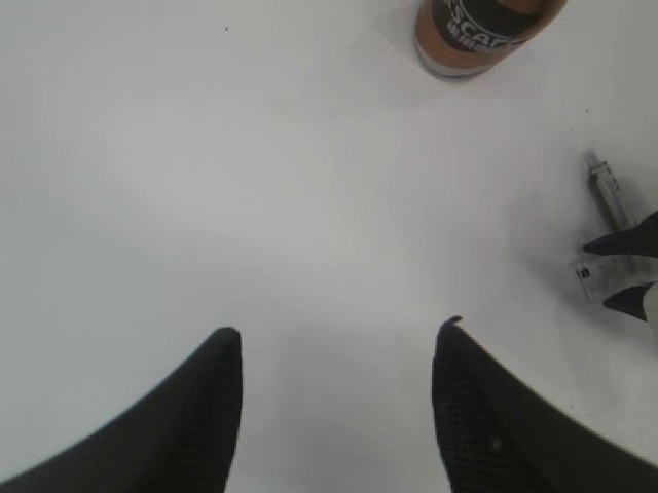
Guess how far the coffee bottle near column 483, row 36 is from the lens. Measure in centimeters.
25.5 centimeters
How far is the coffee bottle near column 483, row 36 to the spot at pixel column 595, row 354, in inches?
8.5 inches
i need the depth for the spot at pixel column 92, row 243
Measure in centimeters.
28.7 centimeters
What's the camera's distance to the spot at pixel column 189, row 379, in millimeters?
92 millimeters
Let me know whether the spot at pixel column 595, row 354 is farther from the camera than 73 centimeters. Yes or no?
No
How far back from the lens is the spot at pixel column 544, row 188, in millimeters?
328 millimeters
